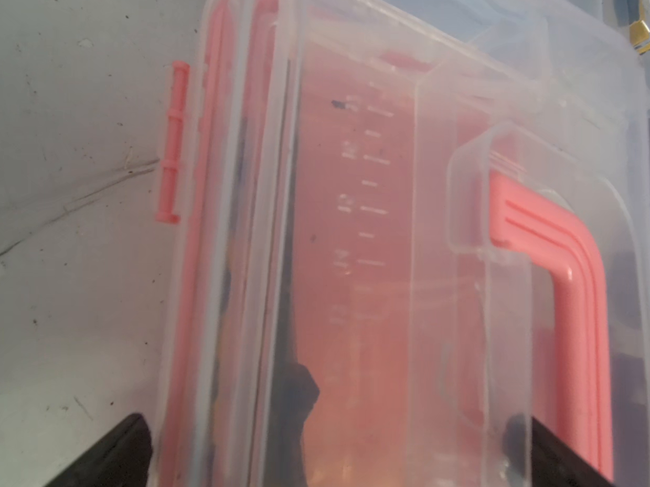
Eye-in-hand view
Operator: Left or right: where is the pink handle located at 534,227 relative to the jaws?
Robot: right
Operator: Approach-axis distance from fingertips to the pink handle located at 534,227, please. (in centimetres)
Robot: 2.6
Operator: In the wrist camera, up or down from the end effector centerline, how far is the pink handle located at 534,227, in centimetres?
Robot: up: 4.6
